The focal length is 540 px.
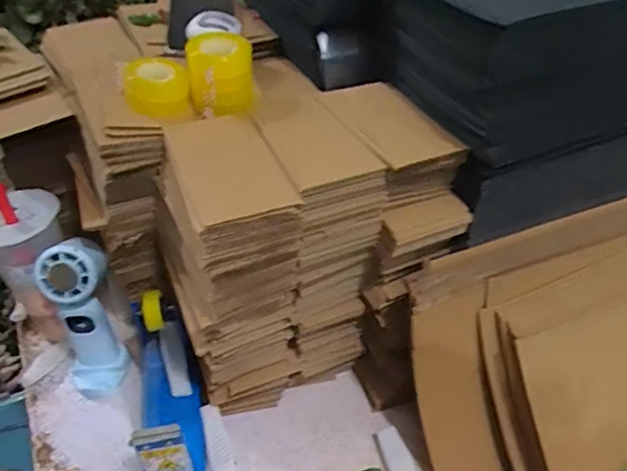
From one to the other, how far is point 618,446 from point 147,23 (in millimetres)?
755

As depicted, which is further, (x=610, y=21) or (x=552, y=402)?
(x=552, y=402)

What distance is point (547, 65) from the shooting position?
1.406 ft

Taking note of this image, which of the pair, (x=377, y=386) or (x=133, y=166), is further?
(x=377, y=386)

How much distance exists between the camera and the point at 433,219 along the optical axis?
1.653ft

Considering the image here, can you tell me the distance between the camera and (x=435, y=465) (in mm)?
543

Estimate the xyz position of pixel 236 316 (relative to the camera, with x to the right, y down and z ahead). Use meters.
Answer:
(-0.070, 0.074, 0.486)

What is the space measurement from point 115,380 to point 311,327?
25.4 centimetres

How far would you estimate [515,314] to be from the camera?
1.671ft

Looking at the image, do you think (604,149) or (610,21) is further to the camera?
(604,149)

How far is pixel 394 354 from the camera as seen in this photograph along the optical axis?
568 mm

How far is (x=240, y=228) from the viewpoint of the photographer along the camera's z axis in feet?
1.352

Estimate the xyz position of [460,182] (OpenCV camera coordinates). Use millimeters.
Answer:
(141, -51, 514)

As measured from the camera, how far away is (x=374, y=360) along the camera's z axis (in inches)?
23.52

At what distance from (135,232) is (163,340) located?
13.3cm

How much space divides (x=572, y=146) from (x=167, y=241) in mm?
423

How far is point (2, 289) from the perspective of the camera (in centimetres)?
224.6

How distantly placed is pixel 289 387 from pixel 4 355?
1.373m

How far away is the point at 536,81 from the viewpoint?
42.9cm

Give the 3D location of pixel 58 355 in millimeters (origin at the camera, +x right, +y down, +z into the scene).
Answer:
(-319, 151, 670)

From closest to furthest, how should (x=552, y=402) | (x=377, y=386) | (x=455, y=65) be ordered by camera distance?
(x=455, y=65) → (x=552, y=402) → (x=377, y=386)

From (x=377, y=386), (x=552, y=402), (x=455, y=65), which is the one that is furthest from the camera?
(x=377, y=386)

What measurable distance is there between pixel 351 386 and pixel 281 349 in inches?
4.52
